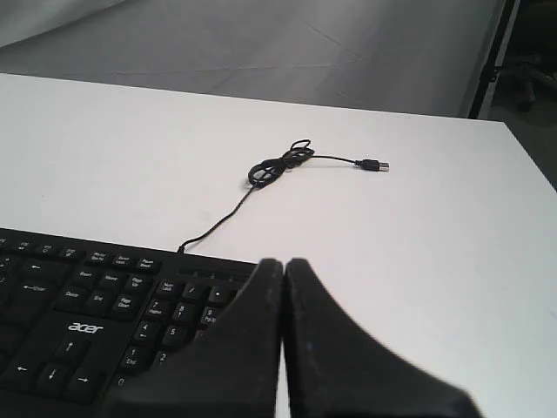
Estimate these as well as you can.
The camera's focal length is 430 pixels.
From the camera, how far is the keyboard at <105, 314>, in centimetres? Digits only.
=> 29.7
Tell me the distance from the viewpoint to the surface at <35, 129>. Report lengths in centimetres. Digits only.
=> 55.4
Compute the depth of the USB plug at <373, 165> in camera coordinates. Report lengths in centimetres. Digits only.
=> 51.3
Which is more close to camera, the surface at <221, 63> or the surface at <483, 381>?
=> surface at <483, 381>
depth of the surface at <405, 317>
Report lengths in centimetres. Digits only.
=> 34.0
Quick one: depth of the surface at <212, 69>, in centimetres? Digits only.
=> 113.9
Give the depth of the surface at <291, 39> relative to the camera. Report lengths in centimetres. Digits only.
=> 107.9
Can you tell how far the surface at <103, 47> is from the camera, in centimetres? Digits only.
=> 112.5
